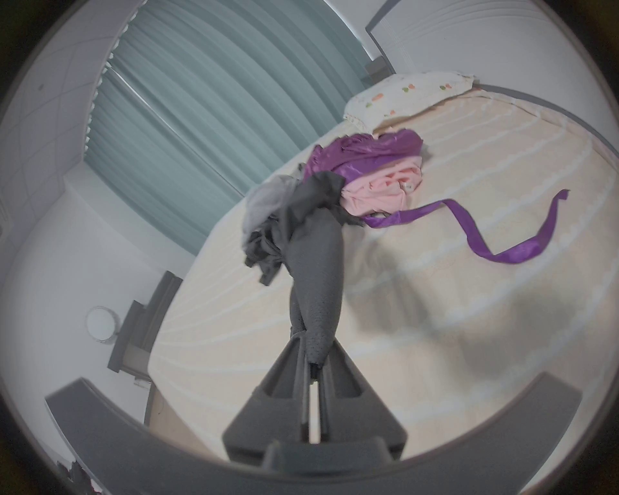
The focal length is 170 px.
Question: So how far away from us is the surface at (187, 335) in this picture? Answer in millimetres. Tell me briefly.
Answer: About 487 mm from the camera.

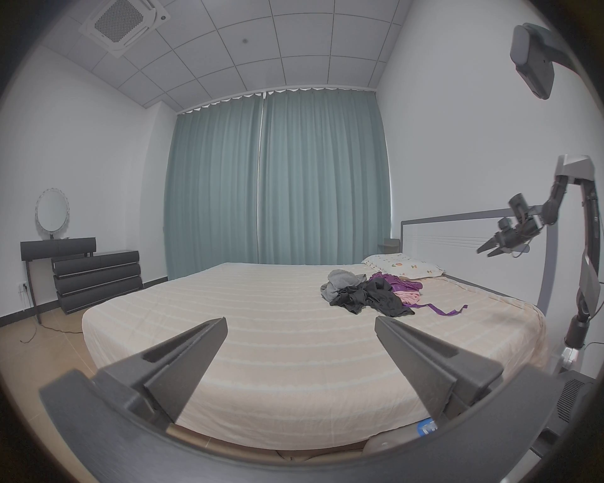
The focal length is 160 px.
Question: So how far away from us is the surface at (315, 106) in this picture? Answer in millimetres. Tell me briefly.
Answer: About 1883 mm from the camera.

